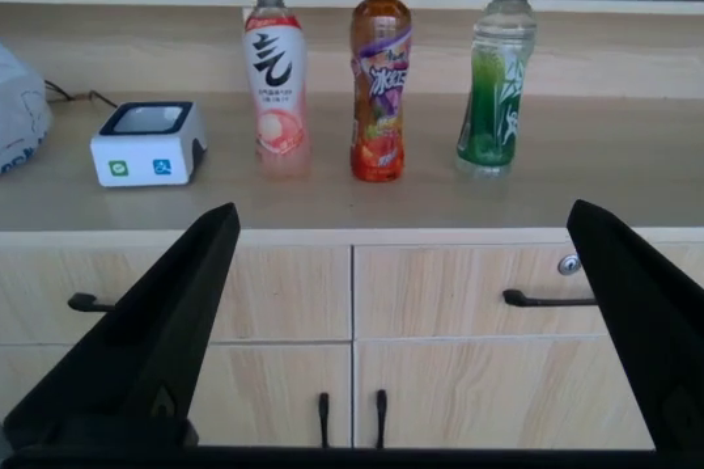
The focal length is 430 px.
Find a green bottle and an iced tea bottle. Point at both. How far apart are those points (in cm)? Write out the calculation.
Green bottle: at (495, 87), depth ≈ 44.5 cm
Iced tea bottle: at (380, 93), depth ≈ 44.1 cm
Gap in the image plane ≈ 12.1 cm
Depth gap = 44.5 − 44.1 = 0.4 cm
Straight-line distance = √(gap in the image plane² + depth gap²) = √(12.1² + 0.4²) = 12.1 cm
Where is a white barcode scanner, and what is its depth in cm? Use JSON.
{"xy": [151, 142], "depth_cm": 43.5}
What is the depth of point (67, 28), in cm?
74.1
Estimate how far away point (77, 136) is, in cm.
59.5
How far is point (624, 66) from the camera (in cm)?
81.6
